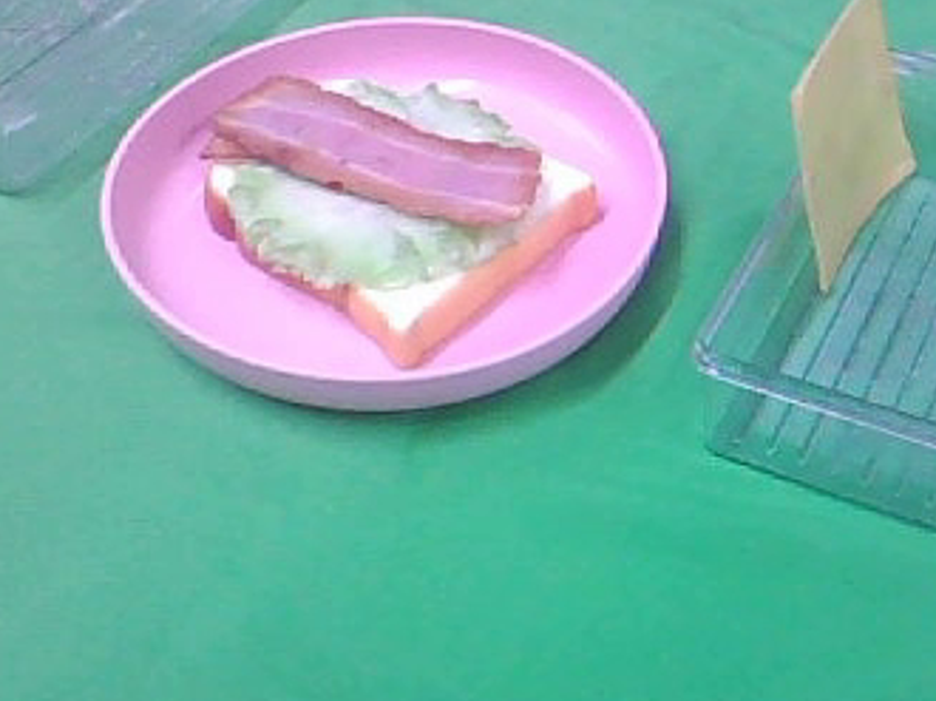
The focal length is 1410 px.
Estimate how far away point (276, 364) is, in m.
0.466
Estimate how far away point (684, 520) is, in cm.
45.6
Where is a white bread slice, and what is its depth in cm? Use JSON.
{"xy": [409, 319], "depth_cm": 48.6}
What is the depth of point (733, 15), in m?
0.645
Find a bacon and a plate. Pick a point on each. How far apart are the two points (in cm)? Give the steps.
Bacon: at (296, 126), depth ≈ 53.6 cm
Plate: at (253, 327), depth ≈ 50.4 cm
Difference in the image plane ≈ 8.0 cm
Depth difference = 53.6 - 50.4 = 3.2 cm
Straight-line distance = sqrt(difference in the image plane^2 + depth difference^2) = sqrt(8.0^2 + 3.2^2) = 8.6 cm
